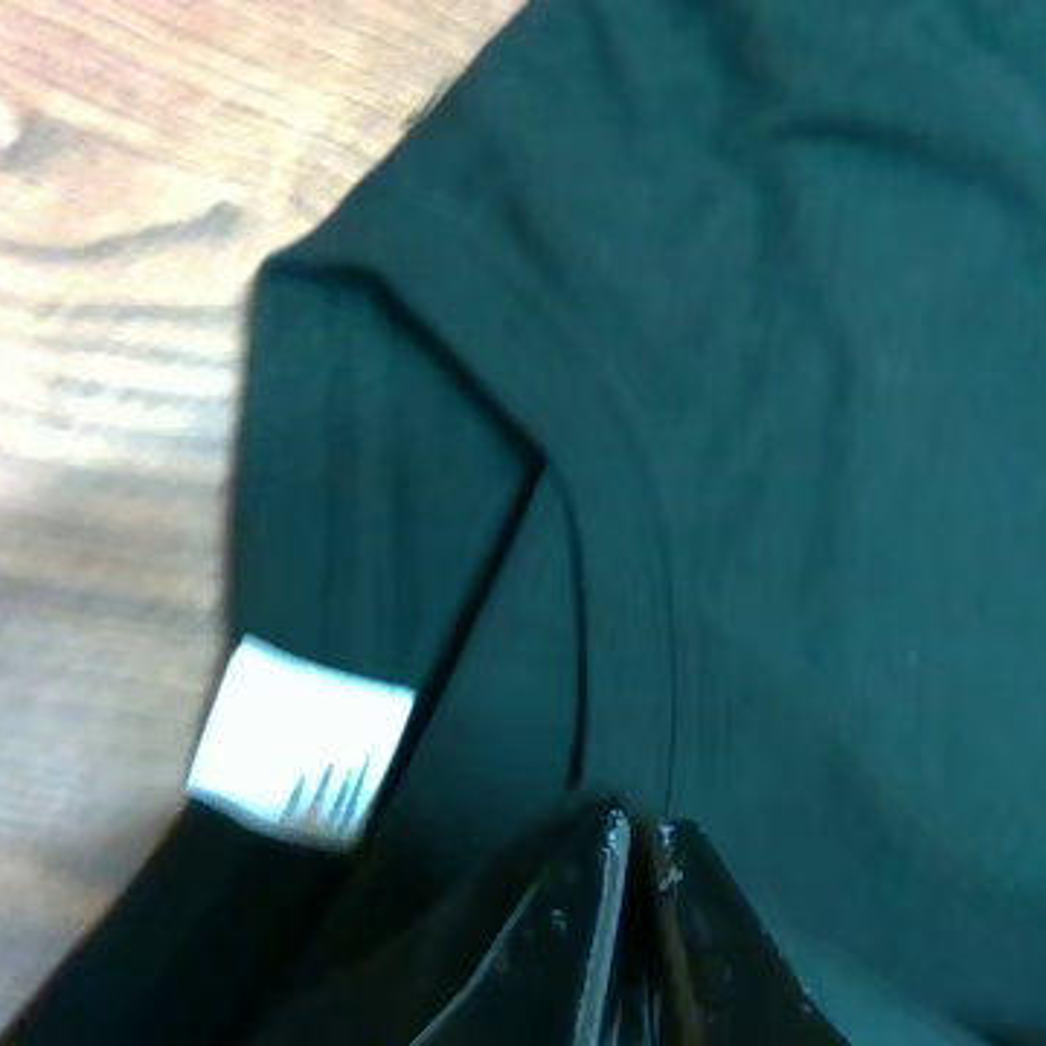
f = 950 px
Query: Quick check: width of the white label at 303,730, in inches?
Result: roughly 1.3 inches
